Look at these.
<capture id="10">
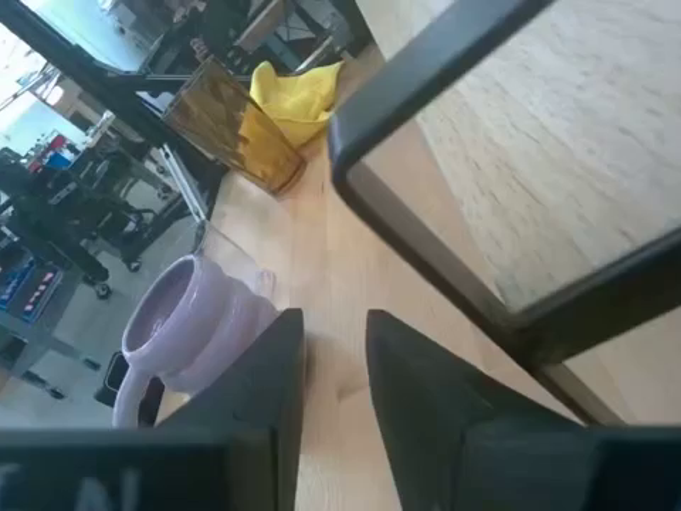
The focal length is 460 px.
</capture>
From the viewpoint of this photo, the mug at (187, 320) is 27.2 cm away.
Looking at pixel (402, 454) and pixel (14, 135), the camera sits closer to pixel (402, 454).
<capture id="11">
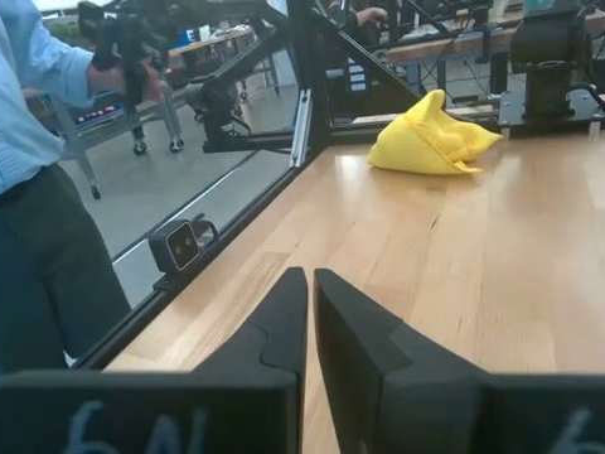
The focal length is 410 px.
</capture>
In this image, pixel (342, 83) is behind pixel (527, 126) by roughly 11.0 cm.
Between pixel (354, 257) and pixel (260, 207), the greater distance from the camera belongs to pixel (260, 207).
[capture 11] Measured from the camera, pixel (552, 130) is 64.7 cm away.
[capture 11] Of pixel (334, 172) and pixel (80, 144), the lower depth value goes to pixel (334, 172).
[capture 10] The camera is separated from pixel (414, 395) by 7.9 cm.
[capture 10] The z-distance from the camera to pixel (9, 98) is 390.9 cm.
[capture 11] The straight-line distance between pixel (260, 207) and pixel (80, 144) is 343.8 cm.
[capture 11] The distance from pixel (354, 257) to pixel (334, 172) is 26.4 cm.
